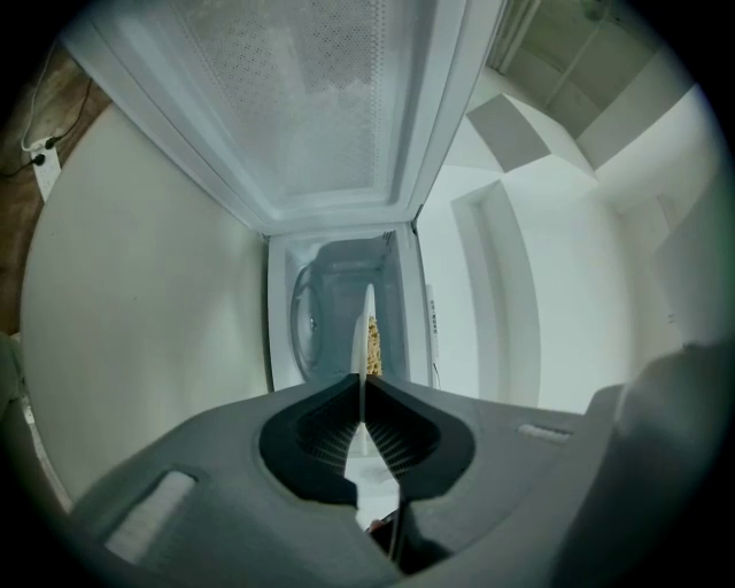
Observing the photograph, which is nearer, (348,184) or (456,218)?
(348,184)

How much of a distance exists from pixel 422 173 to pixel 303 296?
0.28 m

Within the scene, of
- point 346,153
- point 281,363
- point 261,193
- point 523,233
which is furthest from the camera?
point 523,233

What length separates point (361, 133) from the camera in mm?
118

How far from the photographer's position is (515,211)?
18.70 inches

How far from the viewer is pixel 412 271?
25.3 centimetres

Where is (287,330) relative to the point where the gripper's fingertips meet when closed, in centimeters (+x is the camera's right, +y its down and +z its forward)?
(-12.7, 0.4, 13.6)

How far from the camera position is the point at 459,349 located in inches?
22.32

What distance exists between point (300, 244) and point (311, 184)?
125mm

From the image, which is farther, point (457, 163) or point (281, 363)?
point (457, 163)

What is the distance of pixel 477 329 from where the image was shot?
22.73 inches

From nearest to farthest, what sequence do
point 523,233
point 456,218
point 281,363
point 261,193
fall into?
1. point 261,193
2. point 281,363
3. point 523,233
4. point 456,218

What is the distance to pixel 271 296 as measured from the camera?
0.25 meters

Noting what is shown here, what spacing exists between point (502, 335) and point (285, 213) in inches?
31.18

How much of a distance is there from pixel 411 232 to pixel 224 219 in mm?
270

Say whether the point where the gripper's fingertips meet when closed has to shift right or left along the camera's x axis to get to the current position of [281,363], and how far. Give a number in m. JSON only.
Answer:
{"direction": "left", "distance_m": 0.135}

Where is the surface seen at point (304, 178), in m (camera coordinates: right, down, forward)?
(-0.068, -0.126, 0.167)

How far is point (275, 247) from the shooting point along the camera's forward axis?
256mm

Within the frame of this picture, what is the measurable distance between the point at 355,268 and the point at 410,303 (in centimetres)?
28.8

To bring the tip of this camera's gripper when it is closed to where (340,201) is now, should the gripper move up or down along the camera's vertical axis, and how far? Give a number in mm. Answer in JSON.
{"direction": "up", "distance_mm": 170}

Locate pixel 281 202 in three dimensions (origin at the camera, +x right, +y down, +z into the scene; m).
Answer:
(-0.109, -0.116, 0.197)

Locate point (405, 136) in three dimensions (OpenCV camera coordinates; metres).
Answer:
(0.033, -0.132, 0.115)

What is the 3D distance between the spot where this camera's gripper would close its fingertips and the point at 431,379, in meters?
0.17

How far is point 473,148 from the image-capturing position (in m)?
0.49

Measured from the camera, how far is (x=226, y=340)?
0.590 feet

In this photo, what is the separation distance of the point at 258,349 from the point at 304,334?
0.287 feet

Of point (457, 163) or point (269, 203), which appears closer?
point (269, 203)
